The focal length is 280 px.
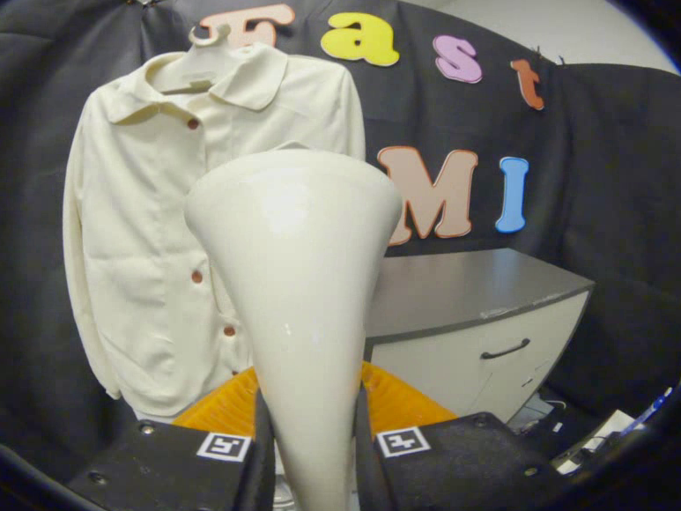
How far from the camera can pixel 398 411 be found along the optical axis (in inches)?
3.68

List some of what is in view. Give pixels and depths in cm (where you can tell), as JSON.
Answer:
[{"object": "garment steamer", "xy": [296, 302], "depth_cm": 10.1}, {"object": "dark curved handle", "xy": [505, 349], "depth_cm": 37.5}, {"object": "table", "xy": [477, 285]}, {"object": "cream shirt", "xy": [142, 223], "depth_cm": 25.4}, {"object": "pale plastic hanger", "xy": [203, 47]}]

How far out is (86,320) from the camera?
0.269 m

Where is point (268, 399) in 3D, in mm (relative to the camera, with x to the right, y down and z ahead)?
(-28, 69, 101)

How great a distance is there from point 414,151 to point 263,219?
26.06 inches

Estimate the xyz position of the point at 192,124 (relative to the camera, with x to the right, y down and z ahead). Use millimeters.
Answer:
(-156, -159, 241)

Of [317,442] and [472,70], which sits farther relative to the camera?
[472,70]

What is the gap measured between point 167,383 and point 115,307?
141 millimetres

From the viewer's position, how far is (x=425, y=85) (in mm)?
599

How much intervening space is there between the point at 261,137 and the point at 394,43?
61.8cm

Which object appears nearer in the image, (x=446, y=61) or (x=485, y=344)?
(x=485, y=344)

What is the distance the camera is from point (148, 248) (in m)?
0.262

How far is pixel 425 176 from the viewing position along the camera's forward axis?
27.08 inches

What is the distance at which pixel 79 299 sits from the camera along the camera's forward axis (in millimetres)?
260

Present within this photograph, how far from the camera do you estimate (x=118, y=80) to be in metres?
0.213

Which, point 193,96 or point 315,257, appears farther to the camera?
point 193,96

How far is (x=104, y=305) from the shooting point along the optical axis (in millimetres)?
259

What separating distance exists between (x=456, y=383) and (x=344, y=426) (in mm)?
376
